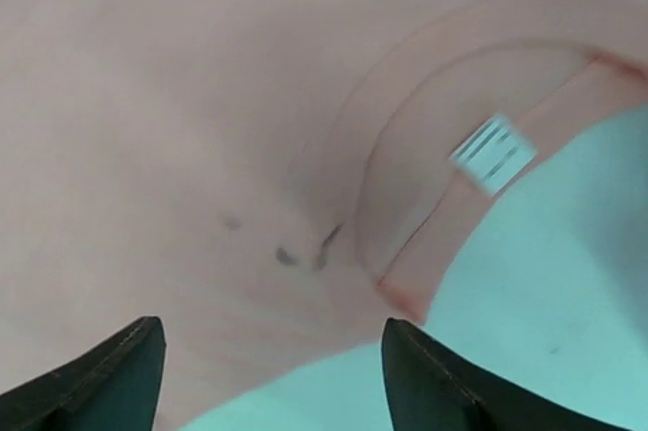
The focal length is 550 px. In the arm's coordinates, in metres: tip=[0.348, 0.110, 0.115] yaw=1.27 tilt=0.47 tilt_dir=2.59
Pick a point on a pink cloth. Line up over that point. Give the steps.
Pink cloth: pixel (102, 121)
Going straight down, the gripper lands at: (244, 202)
Offset right in the image: about -0.058 m
Offset up in the image: about 0.039 m
Image right, in the arm's axes = (cos(yaw), sin(yaw)) = (cos(1.27), sin(1.27)) = (0.296, 0.955)
Image up, in the arm's axes = (-sin(yaw), cos(yaw)) = (-0.955, 0.296)
Move = offset right * image right + offset up * image up = -0.058 * (0.296, 0.955) + 0.039 * (-0.955, 0.296) = (-0.054, -0.044) m
Goal = tip + move = (0.348, 0.110) + (-0.054, -0.044) = (0.294, 0.066) m
Distance to move = sqrt((-0.054)^2 + (-0.044)^2) = 0.070 m
Lined up before the move (within 0.02 m)? 0.070 >= 0.02, so no
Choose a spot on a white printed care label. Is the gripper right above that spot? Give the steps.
White printed care label: pixel (497, 151)
Going straight down, the gripper lands at: (244, 202)
Offset right in the image: about 0.116 m
Offset up in the image: about 0.019 m
Image right, in the arm's axes = (cos(yaw), sin(yaw)) = (cos(1.27), sin(1.27)) = (0.296, 0.955)
Image up, in the arm's axes = (-sin(yaw), cos(yaw)) = (-0.955, 0.296)
Move = offset right * image right + offset up * image up = 0.116 * (0.296, 0.955) + 0.019 * (-0.955, 0.296) = (0.016, 0.116) m
Goal = tip + move = (0.348, 0.110) + (0.016, 0.116) = (0.364, 0.226) m
Distance to move = sqrt(0.016^2 + 0.116^2) = 0.117 m
Lined up (within 0.02 m)? 0.117 >= 0.02, so no
